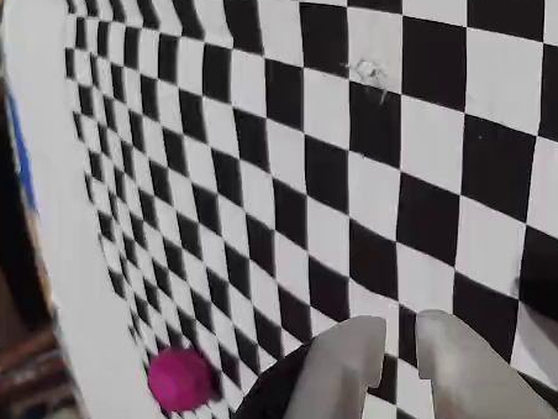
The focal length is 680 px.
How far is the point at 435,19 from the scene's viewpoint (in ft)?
0.472

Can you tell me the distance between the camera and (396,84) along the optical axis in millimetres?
161

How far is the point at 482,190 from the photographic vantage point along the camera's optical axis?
0.148 m

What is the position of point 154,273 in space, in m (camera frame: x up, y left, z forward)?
(-0.034, 0.066, 0.351)

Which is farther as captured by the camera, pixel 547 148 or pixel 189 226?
pixel 189 226

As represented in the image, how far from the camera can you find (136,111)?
302 millimetres

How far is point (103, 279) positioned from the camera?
0.445 meters

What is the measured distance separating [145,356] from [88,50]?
7.76 inches

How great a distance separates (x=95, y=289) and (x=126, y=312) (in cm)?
6.3

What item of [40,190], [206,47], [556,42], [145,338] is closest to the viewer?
[556,42]

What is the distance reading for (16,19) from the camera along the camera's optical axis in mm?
477

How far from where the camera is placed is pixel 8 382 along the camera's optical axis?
3.877ft

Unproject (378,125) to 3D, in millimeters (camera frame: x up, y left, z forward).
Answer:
(21, -25, 171)

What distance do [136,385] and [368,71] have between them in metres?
0.366

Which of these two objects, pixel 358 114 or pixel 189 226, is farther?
pixel 189 226

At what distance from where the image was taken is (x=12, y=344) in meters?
0.773

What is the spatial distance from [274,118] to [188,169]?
2.93 inches
